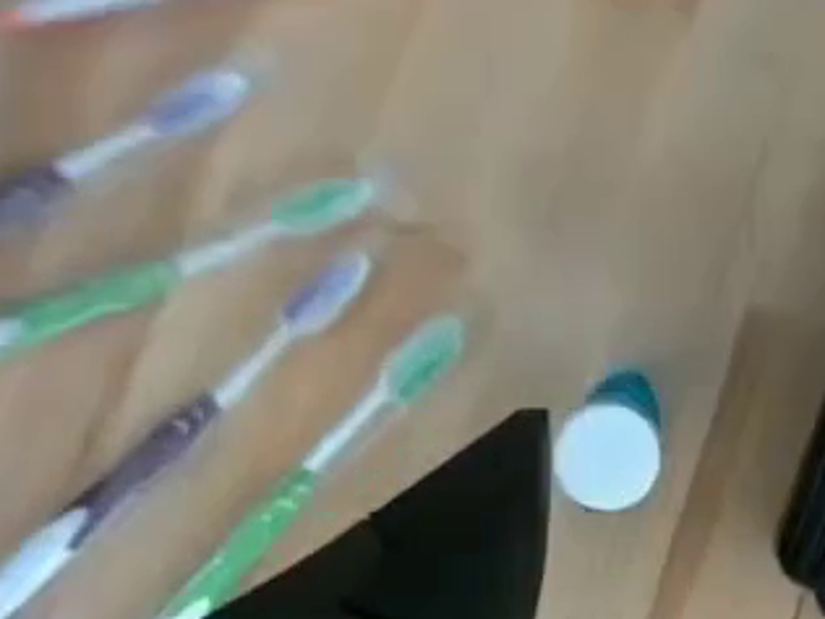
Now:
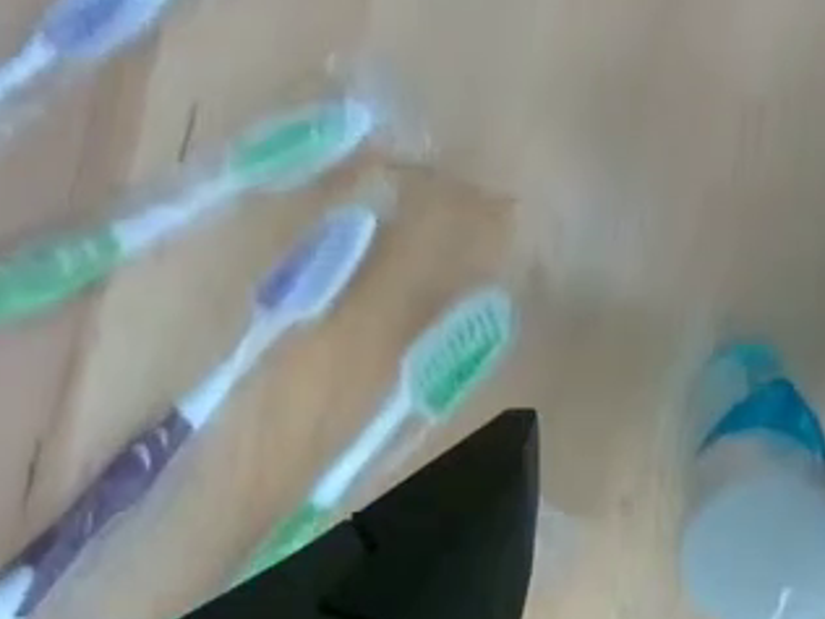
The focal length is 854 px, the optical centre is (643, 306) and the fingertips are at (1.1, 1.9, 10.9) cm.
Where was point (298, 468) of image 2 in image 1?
[297, 441]
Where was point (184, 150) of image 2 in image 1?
[235, 204]
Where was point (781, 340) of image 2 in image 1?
[658, 361]
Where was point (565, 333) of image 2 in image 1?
[502, 349]
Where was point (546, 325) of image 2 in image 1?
[489, 343]
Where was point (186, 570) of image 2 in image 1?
[202, 517]
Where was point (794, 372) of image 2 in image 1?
[661, 385]
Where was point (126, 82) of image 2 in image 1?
[197, 155]
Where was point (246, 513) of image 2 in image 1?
[254, 473]
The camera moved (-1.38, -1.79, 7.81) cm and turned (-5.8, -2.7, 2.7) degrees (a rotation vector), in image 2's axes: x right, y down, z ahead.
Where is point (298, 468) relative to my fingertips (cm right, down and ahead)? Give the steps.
Same point in image 1: (297, 441)
Lens distortion: small
Without the rotation = (297, 441) rotated by (5.8, 2.7, -2.7) degrees = (351, 367)
Shift in y = 367 - 468 = -101 px
Pixels from centre = 367 - 306 = 61 px
Depth = (focal length × move down - pixels from centre × move ahead) / shift = (854 × (-1.79) - 61 × 7.81) / (-101) = (-1528.66 - 476.41) / (-101) = -2005.07 / (-101) = 19.9 cm
Right of the camera = (x - centre x) × depth / focal length = (298 - 643) × 19.9 / 854 = -8.0 cm
Down from the camera = (y - centre y) × depth / focal length = (468 - 306) × 19.9 / 854 = 3.8 cm
Offset = (right, down, depth) - fingertips = (-8.0, 3.8, 19.9) - (1.1, 1.9, 10.9) = (-9.1, 1.9, 9.0) cm
Is that point where the fingertips would close? no
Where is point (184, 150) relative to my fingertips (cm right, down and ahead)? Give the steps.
Same point in image 1: (235, 204)
Lens distortion: small
Without the rotation = (235, 204) rotated by (5.8, 2.7, -2.7) degrees = (271, 137)
Shift in x = 271 - 184 = 87 px
Pixels from centre = 271 - 643 = -372 px
Depth = (focal length × move right - pixels from centre × move ahead) / shift = (854 × (-1.38) - (-372) × 7.81) / 87 = (-1178.52 - (-2905.32)) / 87 = 1726.8 / 87 = 19.8 cm
Right of the camera = (x - centre x) × depth / focal length = (184 - 643) × 19.8 / 854 = -10.6 cm
Down from the camera = (y - centre y) × depth / focal length = (150 - 306) × 19.8 / 854 = -3.6 cm
Offset = (right, down, depth) - fingertips = (-10.6, -3.6, 19.8) - (1.1, 1.9, 10.9) = (-11.7, -5.5, 8.9) cm
Is that point where the fingertips would close? no
